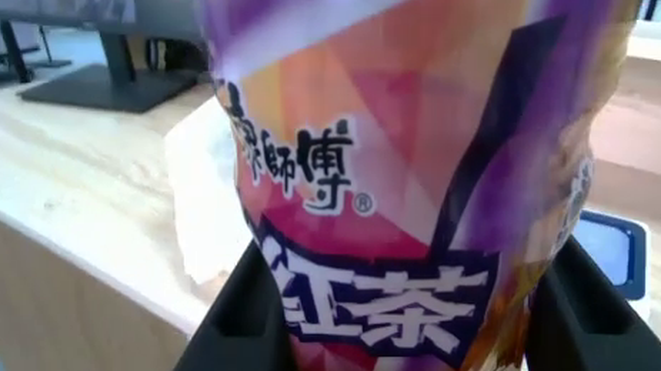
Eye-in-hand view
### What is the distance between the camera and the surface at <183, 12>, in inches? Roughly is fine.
Maybe 29 in.

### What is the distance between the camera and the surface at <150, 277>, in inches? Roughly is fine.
Maybe 16 in.

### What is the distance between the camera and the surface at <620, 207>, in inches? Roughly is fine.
Maybe 19 in.

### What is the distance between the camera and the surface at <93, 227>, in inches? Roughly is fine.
Maybe 18 in.

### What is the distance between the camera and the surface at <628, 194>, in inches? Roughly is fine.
Maybe 20 in.

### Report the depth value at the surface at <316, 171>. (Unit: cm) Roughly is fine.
Approximately 6 cm.

